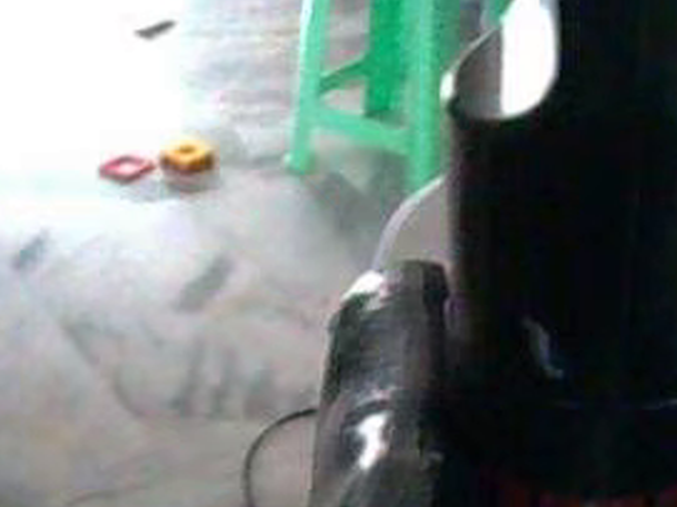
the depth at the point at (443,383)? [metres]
About 0.084 metres.
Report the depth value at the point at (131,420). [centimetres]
About 128.5 centimetres.
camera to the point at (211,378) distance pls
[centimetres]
About 135.4 centimetres.
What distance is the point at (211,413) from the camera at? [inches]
About 51.1 inches.
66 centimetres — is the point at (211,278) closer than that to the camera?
No.
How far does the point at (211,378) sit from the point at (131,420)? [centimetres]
About 11.9 centimetres.
